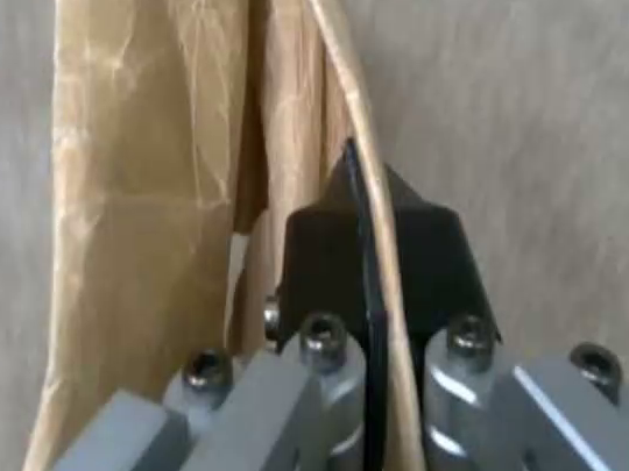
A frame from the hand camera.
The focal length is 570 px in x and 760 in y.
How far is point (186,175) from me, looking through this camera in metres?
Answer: 0.137 meters
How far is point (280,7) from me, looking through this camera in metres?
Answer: 0.155 meters
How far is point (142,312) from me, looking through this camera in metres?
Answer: 0.129 meters
